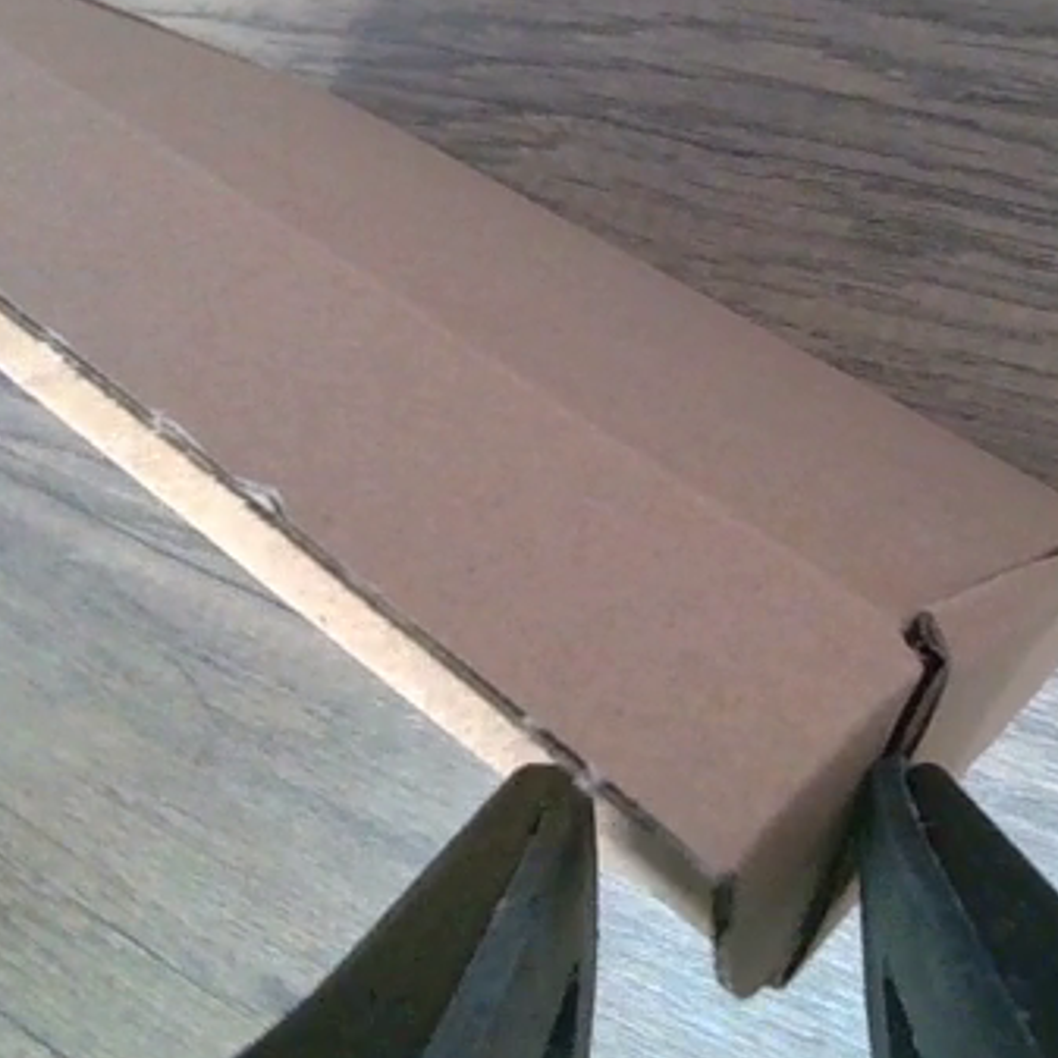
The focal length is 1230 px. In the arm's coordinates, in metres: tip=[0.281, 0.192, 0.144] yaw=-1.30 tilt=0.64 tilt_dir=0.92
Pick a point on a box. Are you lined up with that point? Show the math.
Box: pixel (648, 550)
Spot straight below the gripper: (730, 837)
Gap right in the picture ~ -0.012 m
Gap up in the picture ~ 0.021 m
Picture right, in the arm's axes = (cos(yaw), sin(yaw)) = (cos(-1.30), sin(-1.30)) = (0.267, -0.964)
Picture up, in the arm's axes = (-sin(yaw), cos(yaw)) = (0.964, 0.267)
Move = gap right * picture right + gap up * picture up = -0.012 * (0.267, -0.964) + 0.021 * (0.964, 0.267) = (0.017, 0.017) m
Target = tip + move = (0.281, 0.192) + (0.017, 0.017) = (0.298, 0.209) m
Distance to move = sqrt(0.017**2 + 0.017**2) = 0.024 m
Lined up (within 0.02 m)? 0.024 >= 0.02, so no
